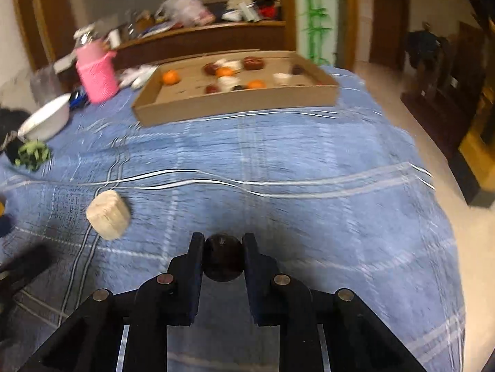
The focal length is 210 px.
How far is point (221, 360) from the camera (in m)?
0.10
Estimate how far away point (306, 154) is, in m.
0.20
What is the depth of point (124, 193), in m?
0.20
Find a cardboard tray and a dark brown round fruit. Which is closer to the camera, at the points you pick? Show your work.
Cardboard tray: at (233, 99), depth ~ 26.2 cm
Dark brown round fruit: at (223, 258), depth ~ 9.9 cm
Depths: 9.9 < 26.2
Closer to the camera: dark brown round fruit
